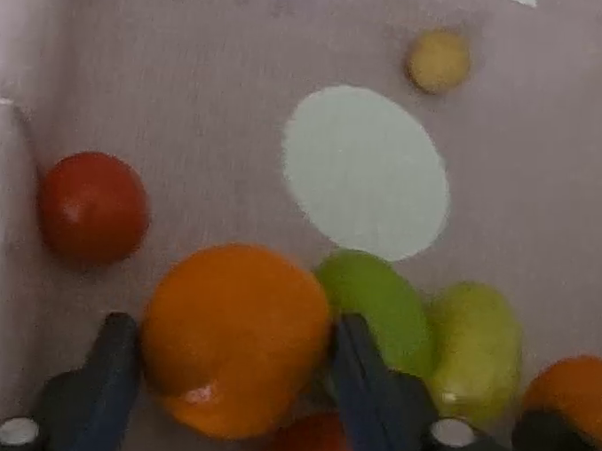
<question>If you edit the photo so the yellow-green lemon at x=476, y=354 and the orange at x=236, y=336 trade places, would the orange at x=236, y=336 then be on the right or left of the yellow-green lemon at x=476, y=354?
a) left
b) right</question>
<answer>b</answer>
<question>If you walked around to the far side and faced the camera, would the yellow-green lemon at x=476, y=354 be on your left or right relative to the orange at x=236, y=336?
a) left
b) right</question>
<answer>a</answer>
